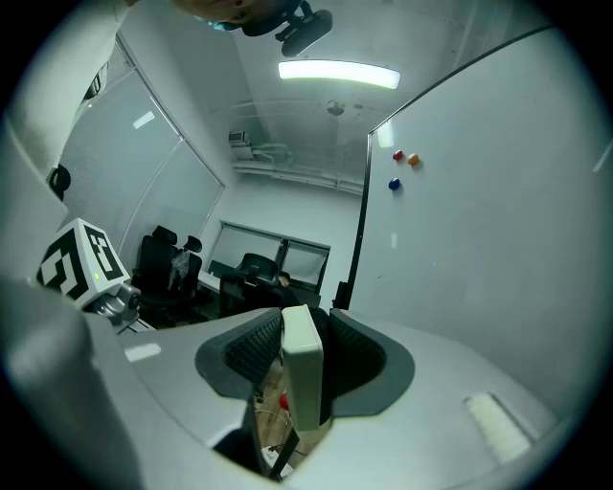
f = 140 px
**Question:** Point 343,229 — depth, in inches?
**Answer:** 89.9

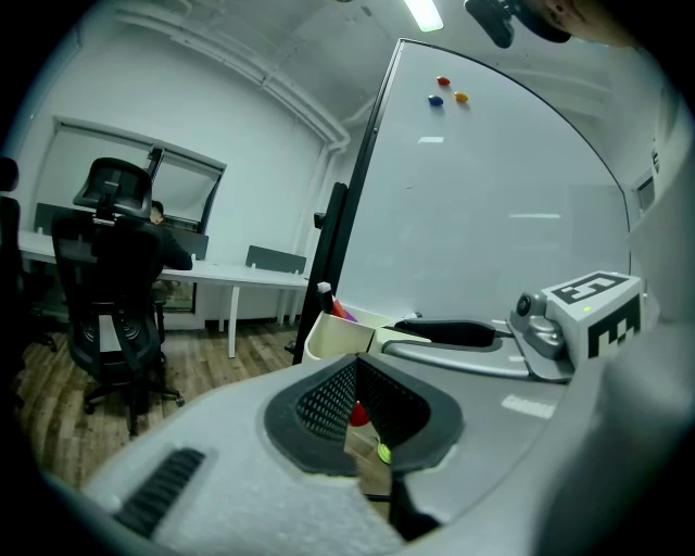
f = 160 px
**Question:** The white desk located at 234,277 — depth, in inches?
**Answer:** 44.5

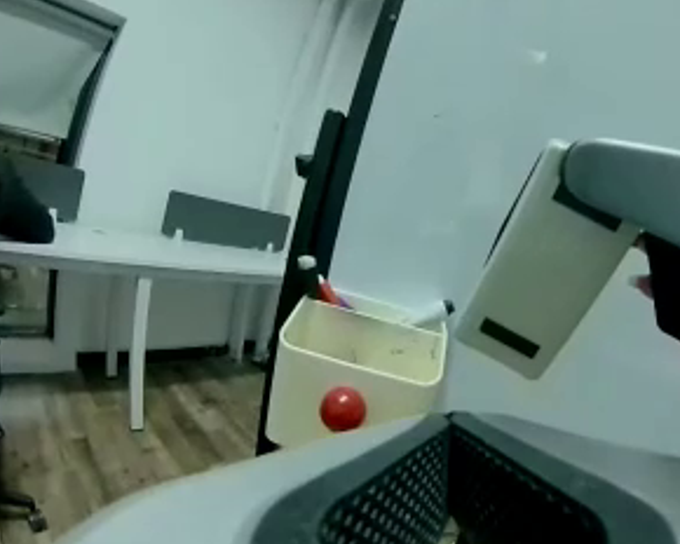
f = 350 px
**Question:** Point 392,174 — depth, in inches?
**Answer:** 12.8

